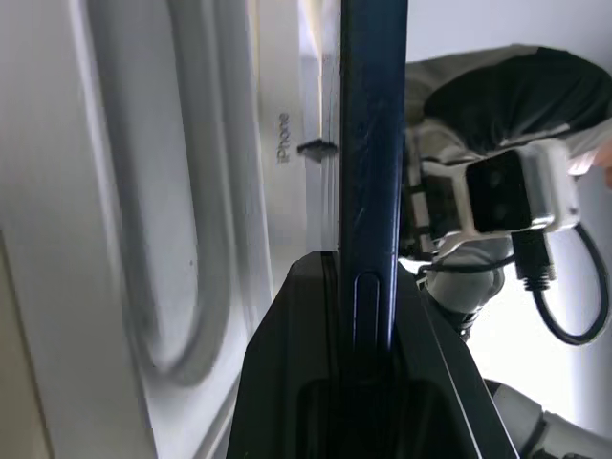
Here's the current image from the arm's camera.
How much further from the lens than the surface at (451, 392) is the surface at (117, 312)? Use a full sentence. The depth offset of the surface at (117, 312) relative to the surface at (451, 392) is 0.9 inches.
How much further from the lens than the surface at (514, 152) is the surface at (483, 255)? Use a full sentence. The depth offset of the surface at (483, 255) relative to the surface at (514, 152) is 3.8 inches.
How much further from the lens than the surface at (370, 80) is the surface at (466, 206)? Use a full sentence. The depth offset of the surface at (466, 206) relative to the surface at (370, 80) is 5.9 inches.
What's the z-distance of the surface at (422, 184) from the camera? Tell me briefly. The surface at (422, 184) is at a depth of 8.5 inches.
